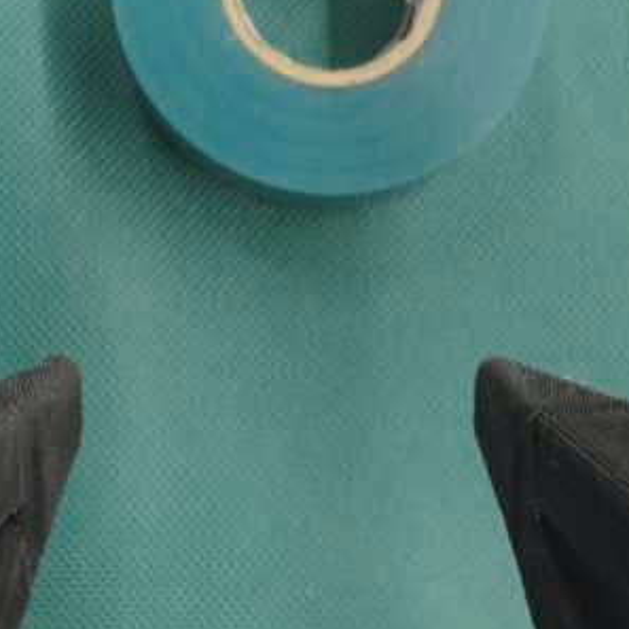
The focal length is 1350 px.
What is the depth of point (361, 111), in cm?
21.9
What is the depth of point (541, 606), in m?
0.143
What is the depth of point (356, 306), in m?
0.235
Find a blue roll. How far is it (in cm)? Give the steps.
Position in the image: (303, 132)
Opposite edges: (117, 18), (545, 18)
Size in the image = 545 − 117 = 428 px
Actual size ≈ 7.0 cm
Depth = focal length × actual size ÷ size in the image = 1350 × 7.0 ÷ 428 = 22.1 cm
